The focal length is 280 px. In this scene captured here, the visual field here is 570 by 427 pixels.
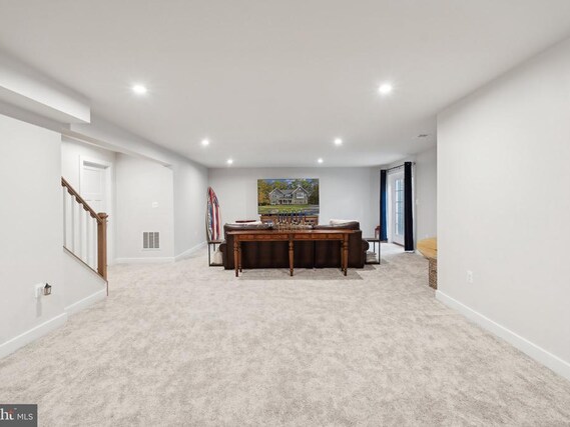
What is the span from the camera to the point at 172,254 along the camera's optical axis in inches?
226

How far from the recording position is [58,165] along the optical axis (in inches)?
108

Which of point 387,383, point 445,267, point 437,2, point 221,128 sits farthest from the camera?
point 221,128

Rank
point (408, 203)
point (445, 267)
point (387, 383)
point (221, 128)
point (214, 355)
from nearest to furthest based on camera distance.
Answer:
point (387, 383) < point (214, 355) < point (445, 267) < point (221, 128) < point (408, 203)

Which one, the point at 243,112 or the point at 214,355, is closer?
the point at 214,355

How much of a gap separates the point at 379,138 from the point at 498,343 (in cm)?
348

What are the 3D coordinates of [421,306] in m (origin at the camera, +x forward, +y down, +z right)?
(3.10, 1.05, 1.54)

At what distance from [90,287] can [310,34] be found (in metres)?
3.61

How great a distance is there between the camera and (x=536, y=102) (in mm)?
2020

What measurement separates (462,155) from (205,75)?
2.64 m

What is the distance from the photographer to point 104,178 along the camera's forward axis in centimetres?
538

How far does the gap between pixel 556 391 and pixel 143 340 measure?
9.83 feet

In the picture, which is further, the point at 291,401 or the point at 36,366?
the point at 36,366

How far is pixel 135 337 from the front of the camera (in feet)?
8.09

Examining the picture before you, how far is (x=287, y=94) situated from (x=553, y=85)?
6.86 ft

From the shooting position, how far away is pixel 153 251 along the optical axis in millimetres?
5748

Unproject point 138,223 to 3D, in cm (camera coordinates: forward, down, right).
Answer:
(573, 21, -302)

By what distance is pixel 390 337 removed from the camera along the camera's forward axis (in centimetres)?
239

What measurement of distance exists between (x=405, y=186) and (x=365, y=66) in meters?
4.97

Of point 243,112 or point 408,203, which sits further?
point 408,203

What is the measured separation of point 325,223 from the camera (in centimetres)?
855

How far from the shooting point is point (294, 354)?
7.04 feet

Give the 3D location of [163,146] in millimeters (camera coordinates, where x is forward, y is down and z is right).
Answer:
(5175, -1254, -2260)
